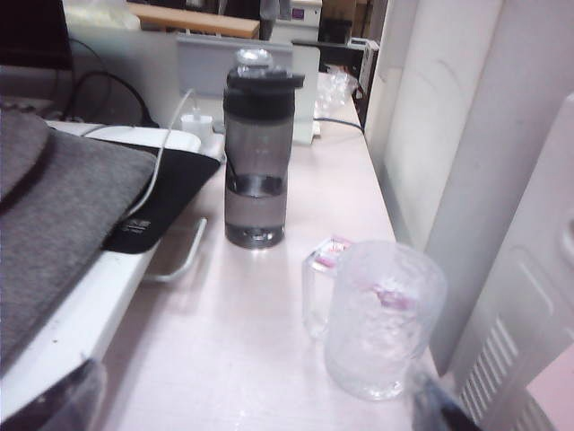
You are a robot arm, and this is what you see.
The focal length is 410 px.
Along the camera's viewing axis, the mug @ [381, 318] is 27.6 cm out.
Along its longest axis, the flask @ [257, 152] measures 20.5 cm.
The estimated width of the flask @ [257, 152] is 6.9 cm.
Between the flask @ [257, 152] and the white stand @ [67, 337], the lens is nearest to the white stand.
